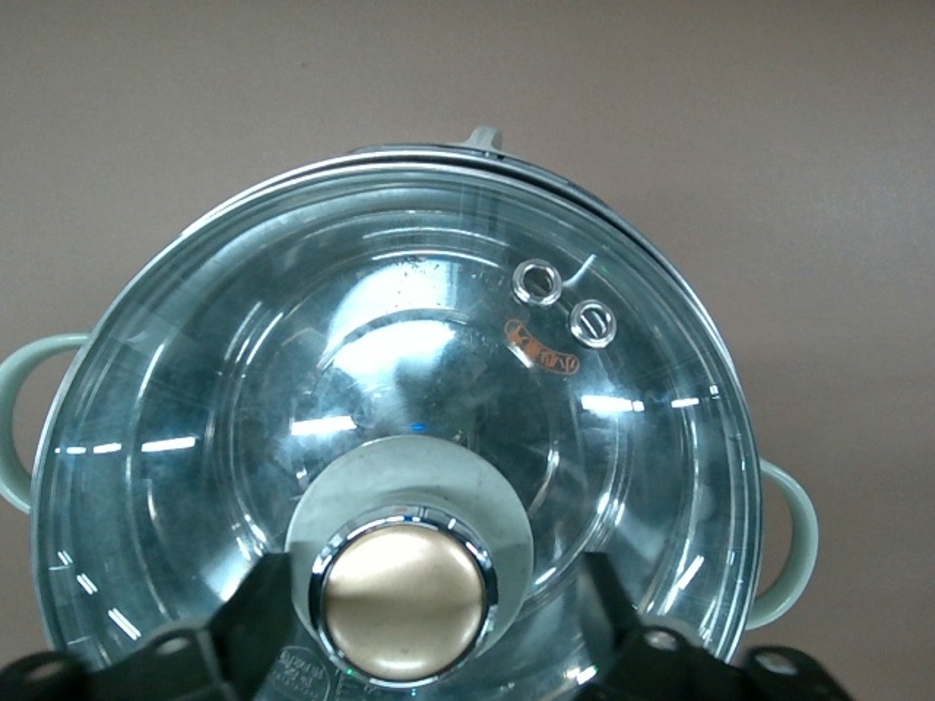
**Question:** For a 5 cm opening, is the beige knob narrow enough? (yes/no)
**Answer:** Yes.

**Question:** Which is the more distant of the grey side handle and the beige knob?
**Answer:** The grey side handle.

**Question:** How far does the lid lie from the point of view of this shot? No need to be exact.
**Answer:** 19 cm.

